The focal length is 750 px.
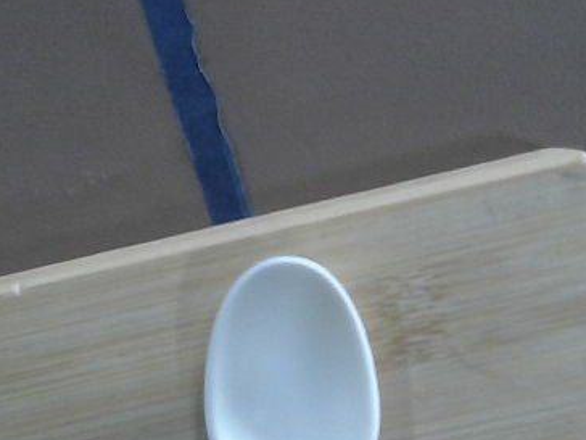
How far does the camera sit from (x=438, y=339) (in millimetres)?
153

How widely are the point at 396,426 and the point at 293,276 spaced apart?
1.52 inches

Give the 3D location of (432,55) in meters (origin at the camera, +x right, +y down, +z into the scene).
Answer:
(0.030, -0.036, 0.164)

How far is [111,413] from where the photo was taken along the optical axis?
5.90 inches

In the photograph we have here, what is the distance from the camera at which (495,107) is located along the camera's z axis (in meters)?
0.17

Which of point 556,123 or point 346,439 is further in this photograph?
point 556,123

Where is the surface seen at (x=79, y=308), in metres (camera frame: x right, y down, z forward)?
(-0.043, 0.018, 0.148)

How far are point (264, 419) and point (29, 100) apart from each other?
0.08m

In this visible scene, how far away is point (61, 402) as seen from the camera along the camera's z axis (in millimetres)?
149

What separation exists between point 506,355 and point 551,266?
0.02 metres

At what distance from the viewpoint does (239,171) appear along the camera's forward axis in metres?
0.16

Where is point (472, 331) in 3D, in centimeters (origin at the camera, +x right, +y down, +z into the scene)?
(3.6, 2.2, 15.4)

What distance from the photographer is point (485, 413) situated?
155mm

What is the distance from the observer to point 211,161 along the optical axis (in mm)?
162

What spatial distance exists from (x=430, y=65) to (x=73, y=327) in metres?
0.09

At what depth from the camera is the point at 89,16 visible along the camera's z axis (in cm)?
15.8

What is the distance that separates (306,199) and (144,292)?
41 mm

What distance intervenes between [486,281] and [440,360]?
0.02 m

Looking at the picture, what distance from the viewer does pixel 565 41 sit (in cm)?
16.6
